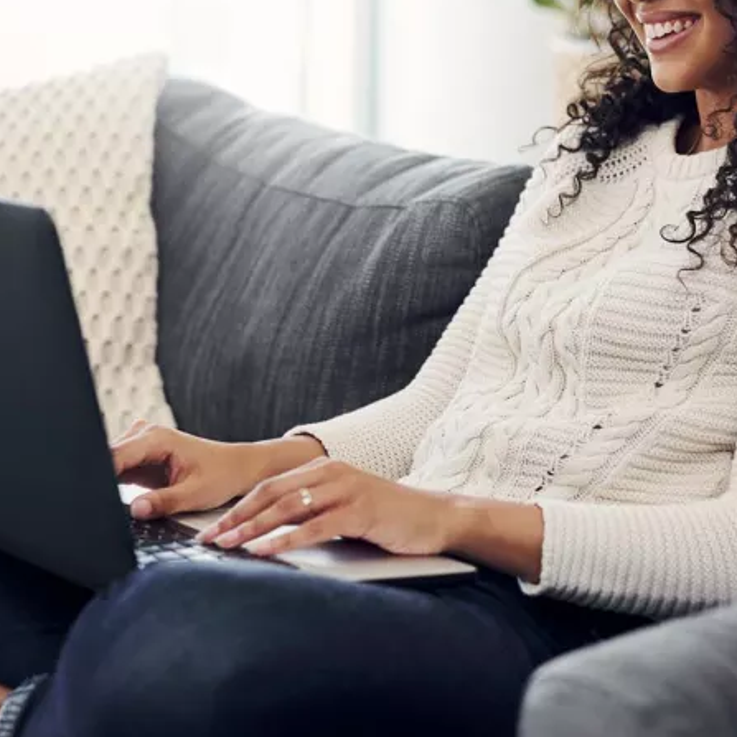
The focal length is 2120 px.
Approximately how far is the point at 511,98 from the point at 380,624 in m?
2.63

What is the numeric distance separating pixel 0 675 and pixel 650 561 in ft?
1.57

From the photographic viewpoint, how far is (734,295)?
1.60 metres

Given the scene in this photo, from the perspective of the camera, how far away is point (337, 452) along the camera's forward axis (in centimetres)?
185

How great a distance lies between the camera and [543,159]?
1.90 m

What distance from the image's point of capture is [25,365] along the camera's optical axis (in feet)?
4.34

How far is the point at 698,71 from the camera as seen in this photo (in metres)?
1.73

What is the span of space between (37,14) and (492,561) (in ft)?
8.15

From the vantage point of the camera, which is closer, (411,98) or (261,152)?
(261,152)

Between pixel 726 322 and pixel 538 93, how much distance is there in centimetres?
226

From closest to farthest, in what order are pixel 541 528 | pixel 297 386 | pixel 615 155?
pixel 541 528 → pixel 615 155 → pixel 297 386

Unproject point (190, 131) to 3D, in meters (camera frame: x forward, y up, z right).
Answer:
(2.51, 0.28, -0.21)

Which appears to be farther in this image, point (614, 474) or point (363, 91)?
point (363, 91)

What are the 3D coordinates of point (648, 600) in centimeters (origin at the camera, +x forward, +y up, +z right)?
(151, -17, 20)

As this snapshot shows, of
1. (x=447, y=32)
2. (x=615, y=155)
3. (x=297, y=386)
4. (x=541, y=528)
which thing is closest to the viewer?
(x=541, y=528)

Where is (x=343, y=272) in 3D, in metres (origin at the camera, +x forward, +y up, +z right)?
(2.15, 0.10, -0.02)

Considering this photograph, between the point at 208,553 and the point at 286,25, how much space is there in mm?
2689

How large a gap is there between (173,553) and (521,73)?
2441mm

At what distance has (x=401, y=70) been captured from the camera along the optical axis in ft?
13.7

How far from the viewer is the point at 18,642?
155cm

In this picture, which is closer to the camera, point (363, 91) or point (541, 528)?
point (541, 528)

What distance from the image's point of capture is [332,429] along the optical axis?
1.87 meters

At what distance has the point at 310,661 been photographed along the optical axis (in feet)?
4.25
